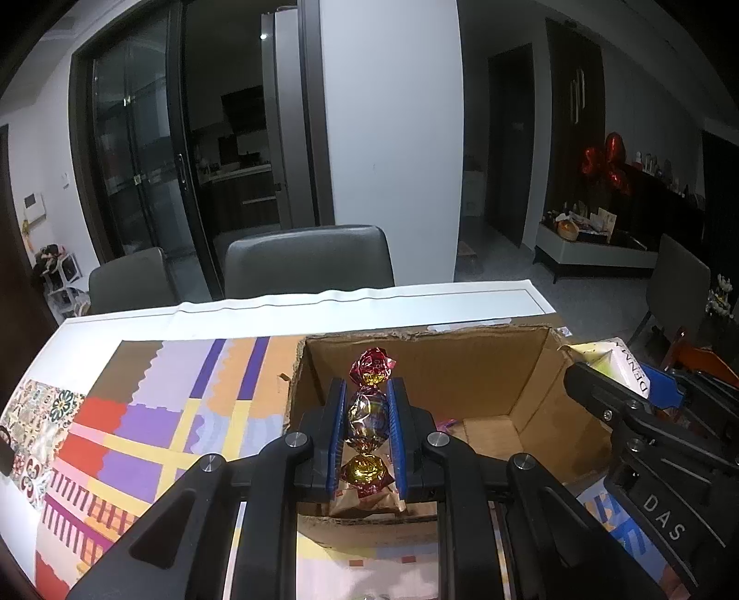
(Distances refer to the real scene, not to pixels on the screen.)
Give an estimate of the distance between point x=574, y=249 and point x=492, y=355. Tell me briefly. Best guess: 2158 mm.
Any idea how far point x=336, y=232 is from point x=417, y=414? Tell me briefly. Roughly 541 mm in a straight line.
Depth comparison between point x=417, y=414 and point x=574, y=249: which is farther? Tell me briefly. Point x=574, y=249, by depth.
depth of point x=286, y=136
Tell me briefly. Roughly 1149 mm.
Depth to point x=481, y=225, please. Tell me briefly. 3016 mm from the camera.
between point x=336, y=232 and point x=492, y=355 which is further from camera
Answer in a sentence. The farther one is point x=336, y=232.
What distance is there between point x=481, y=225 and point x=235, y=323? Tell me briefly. Around 3153 mm.
